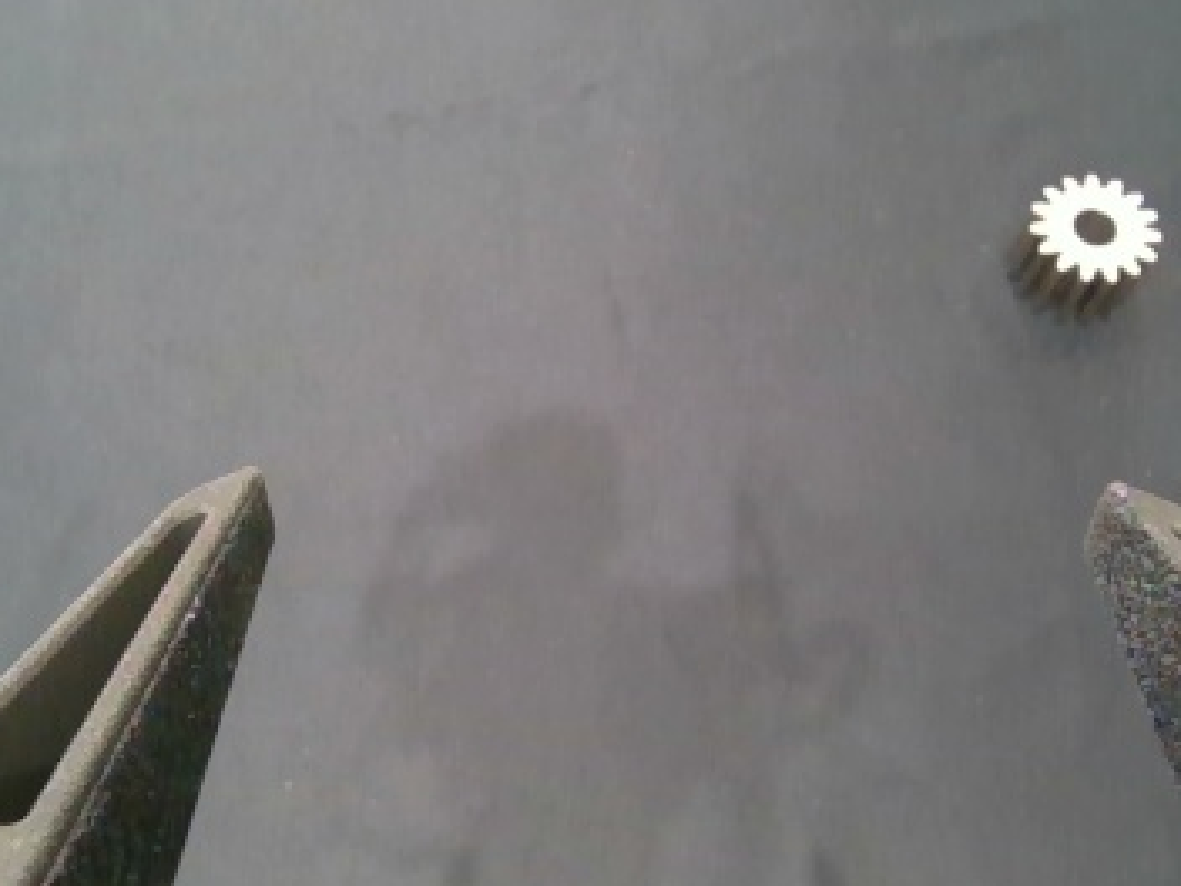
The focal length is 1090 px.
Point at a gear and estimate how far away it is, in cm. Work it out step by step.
Pixel: (1085, 246)
Opposite edges: (1061, 307), (1116, 181)
Size in pixels = √((1116 − 1061)² + (307 − 181)²) = 137 px
Physical size ≈ 4.6 cm
Depth = focal length × physical size / size in pixels = 1090 × 4.6 / 137 = 36.6 cm
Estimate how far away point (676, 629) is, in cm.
34.4
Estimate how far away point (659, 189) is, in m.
0.40
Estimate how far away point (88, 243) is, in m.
0.40
